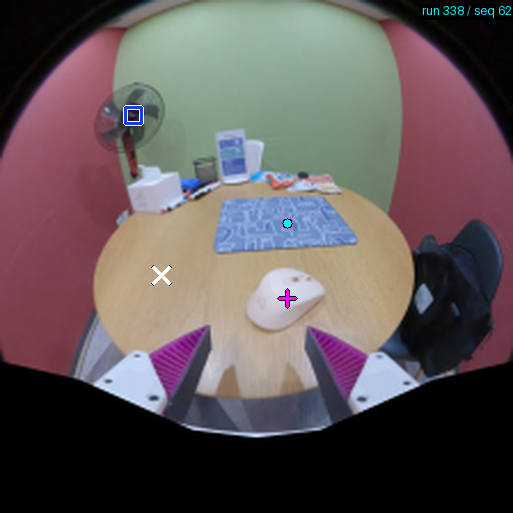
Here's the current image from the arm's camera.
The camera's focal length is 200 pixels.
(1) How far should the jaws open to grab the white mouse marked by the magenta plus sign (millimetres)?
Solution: 96 mm
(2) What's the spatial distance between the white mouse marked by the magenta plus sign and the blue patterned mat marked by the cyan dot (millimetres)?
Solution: 250 mm
